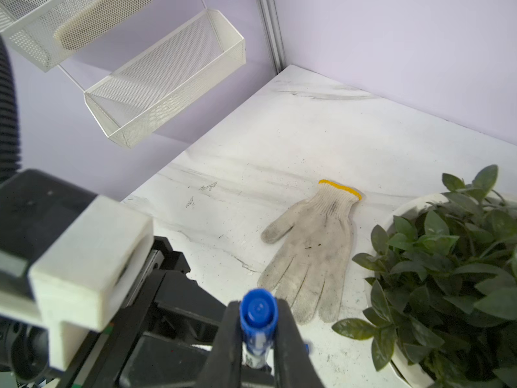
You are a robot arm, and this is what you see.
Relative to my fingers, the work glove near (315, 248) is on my right.
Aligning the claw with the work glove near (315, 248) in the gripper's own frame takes 9.8 cm right and 14.9 cm down.
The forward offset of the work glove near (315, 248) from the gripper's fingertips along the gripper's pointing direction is 20.7 cm.
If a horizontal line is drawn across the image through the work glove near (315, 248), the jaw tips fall below it.
